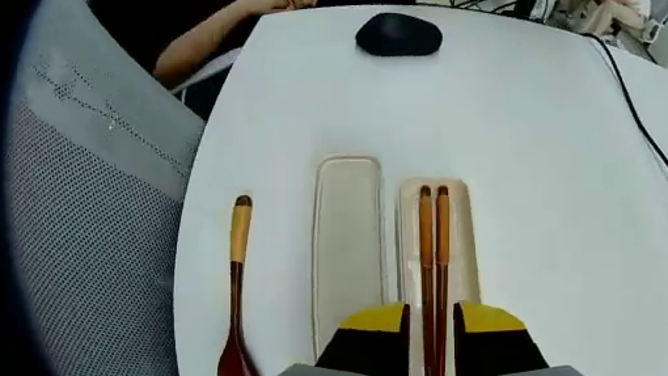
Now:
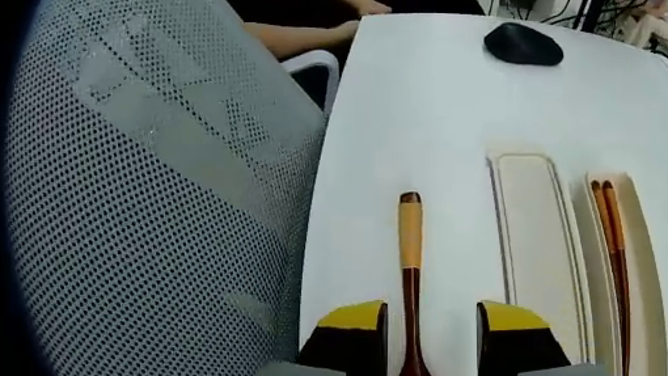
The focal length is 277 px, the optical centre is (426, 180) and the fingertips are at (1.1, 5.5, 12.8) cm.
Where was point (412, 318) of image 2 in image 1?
[234, 304]
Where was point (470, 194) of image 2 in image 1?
[292, 198]
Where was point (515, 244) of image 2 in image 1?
[323, 248]
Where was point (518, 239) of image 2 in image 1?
[326, 243]
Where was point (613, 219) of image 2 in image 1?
[440, 230]
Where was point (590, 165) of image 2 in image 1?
[432, 170]
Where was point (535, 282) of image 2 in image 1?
[337, 286]
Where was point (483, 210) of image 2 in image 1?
[302, 213]
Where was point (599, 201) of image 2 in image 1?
[425, 209]
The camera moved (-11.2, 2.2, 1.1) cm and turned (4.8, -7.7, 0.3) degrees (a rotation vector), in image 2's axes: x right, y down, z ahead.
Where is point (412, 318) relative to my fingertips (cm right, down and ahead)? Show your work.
Same point in image 1: (234, 304)
Lens distortion: too large to triangulate
Depth: about 15.3 cm
Right of the camera: about -0.9 cm
Down from the camera: about 8.4 cm
Offset = (right, down, depth) - fingertips = (-0.9, 8.4, 15.3) - (1.1, 5.5, 12.8) = (-2.0, 2.9, 2.5) cm
Between the fingers? no
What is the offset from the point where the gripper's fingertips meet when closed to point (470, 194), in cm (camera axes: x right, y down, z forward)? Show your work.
Same point in image 1: (292, 198)
Lens distortion: too large to triangulate
Depth: about 20.2 cm
Right of the camera = (x - centre x) * depth / focal length = (470 - 426) * 20.2 / 277 = 3.2 cm
Down from the camera = (y - centre y) * depth / focal length = (194 - 180) * 20.2 / 277 = 1.0 cm
Offset = (right, down, depth) - fingertips = (3.2, 1.0, 20.2) - (1.1, 5.5, 12.8) = (2.1, -4.5, 7.4) cm
Between the fingers? no
